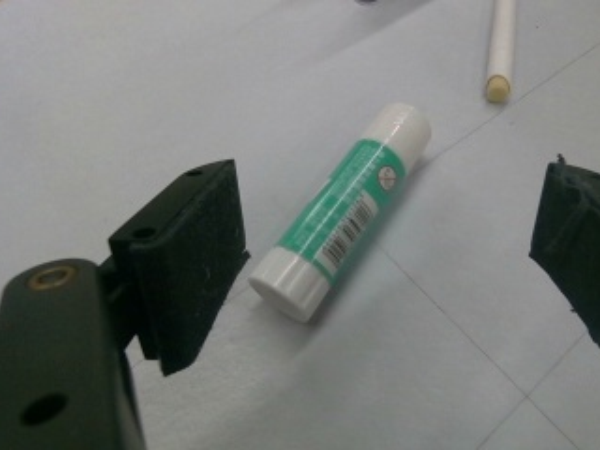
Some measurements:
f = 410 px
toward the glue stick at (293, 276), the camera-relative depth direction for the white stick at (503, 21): closer
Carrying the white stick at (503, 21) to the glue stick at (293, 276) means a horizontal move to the left in the frame.
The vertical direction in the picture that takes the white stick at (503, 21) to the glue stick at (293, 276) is down.
